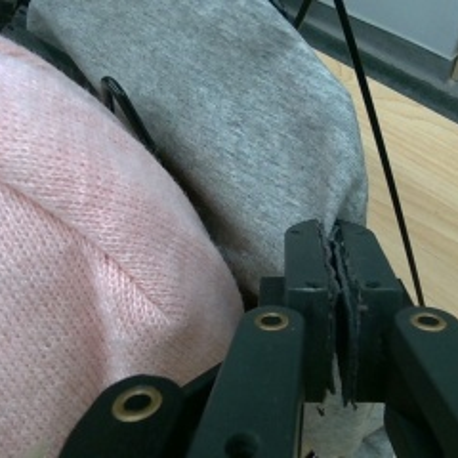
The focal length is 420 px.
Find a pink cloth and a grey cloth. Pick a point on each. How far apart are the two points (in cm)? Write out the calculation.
Pink cloth: pixel (63, 291), depth ~ 8.2 cm
Grey cloth: pixel (245, 109), depth ~ 13.4 cm
Gap across the image ~ 5.9 cm
Depth gap = 13.4 - 8.2 = 5.2 cm
Total distance = sqrt(gap across the image**2 + depth gap**2) = sqrt(5.9**2 + 5.2**2) = 7.9 cm
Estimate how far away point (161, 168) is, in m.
0.086
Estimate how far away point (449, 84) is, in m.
1.353
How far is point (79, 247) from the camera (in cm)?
8.3
